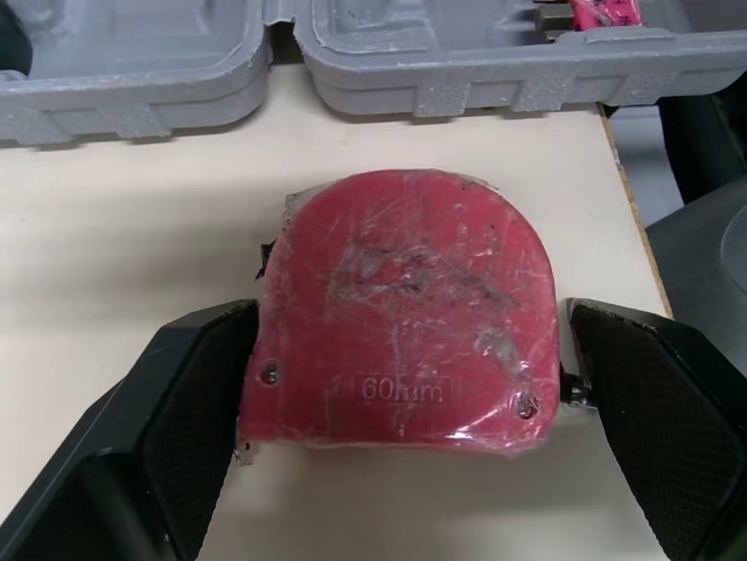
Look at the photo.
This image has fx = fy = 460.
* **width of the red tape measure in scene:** 5.5 cm.
